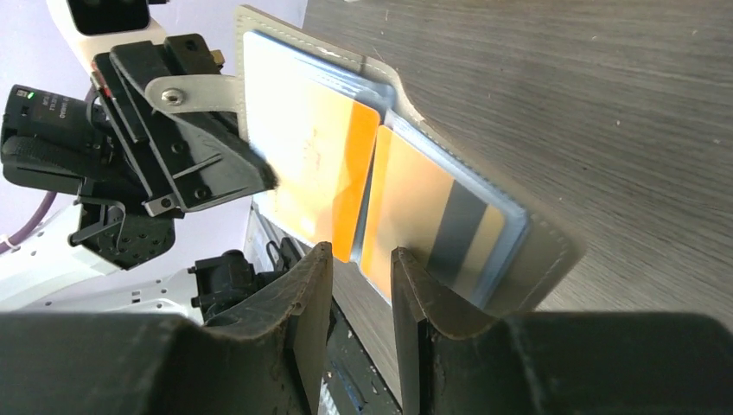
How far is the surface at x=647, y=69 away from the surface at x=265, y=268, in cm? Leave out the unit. 63.0
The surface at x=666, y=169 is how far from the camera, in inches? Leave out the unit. 7.3
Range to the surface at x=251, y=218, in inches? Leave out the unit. 31.1
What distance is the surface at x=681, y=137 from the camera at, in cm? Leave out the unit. 18.1
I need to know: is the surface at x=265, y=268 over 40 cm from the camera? Yes
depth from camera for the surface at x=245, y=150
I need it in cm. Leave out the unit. 18.5
